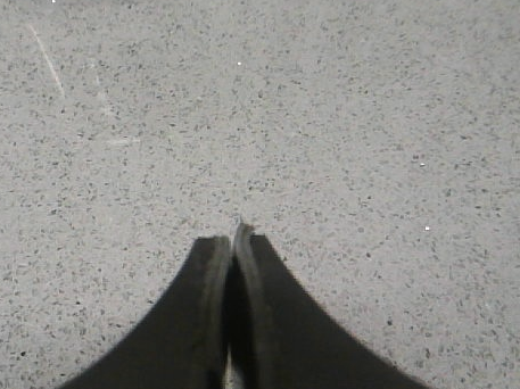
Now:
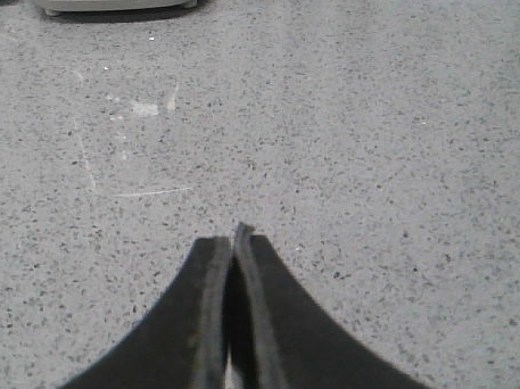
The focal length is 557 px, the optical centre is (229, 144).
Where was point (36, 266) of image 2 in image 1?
[22, 356]
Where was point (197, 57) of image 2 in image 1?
[183, 50]
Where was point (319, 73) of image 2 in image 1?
[316, 82]
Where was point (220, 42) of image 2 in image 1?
[208, 27]
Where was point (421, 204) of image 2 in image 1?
[409, 281]
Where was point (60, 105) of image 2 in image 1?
[34, 123]
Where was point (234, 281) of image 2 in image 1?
on the gripper
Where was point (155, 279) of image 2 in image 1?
hidden
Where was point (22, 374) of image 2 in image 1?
out of view
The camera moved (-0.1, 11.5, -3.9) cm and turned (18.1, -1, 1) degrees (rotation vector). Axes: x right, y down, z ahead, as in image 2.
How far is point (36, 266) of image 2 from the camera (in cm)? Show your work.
In image 1: (22, 356)
Lens distortion: small
With the camera's turn undone = (22, 356) rotated by (-18.1, 1, -1) degrees = (-1, 596)
Shift in y = 596 − 266 = 330 px
Pixels from centre = 596 − 144 = 452 px
Depth = (focal length × move down − pixels from centre × move ahead) ÷ shift = (557 × 11.5 − 452 × (-3.9)) ÷ 330 = (6405.5 − (-1762.8)) ÷ 330 = 8168.3 ÷ 330 = 24.8 cm
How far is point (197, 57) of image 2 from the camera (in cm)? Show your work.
In image 1: (183, 50)
Lens distortion: small
With the camera's turn undone = (183, 50) rotated by (-18.1, 1, -1) degrees = (193, 228)
Shift in y = 228 − 57 = 171 px
Pixels from centre = 228 − 144 = 84 px
Depth = (focal length × move down − pixels from centre × move ahead) ÷ shift = (557 × 11.5 − 84 × (-3.9)) ÷ 171 = (6405.5 − (-327.6)) ÷ 171 = 6733.1 ÷ 171 = 39.4 cm
